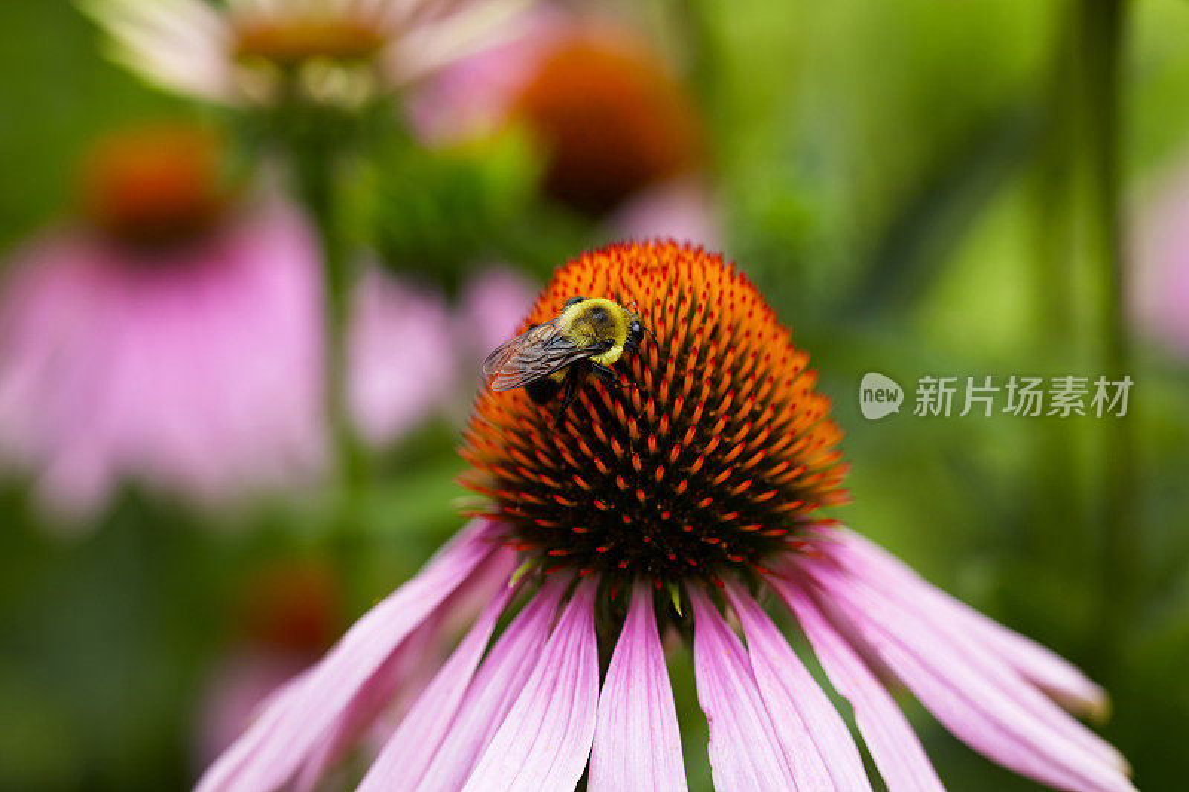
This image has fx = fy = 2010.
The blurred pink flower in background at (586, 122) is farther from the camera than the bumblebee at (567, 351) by 17.4 cm.
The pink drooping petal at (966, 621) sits 17.9 cm from the camera.
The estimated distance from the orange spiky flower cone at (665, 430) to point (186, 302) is 18.2 cm.
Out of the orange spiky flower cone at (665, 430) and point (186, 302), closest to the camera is the orange spiky flower cone at (665, 430).
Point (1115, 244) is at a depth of 19.8 cm.
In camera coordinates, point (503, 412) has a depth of 18.6 cm.
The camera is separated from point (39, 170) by 38.9 cm.
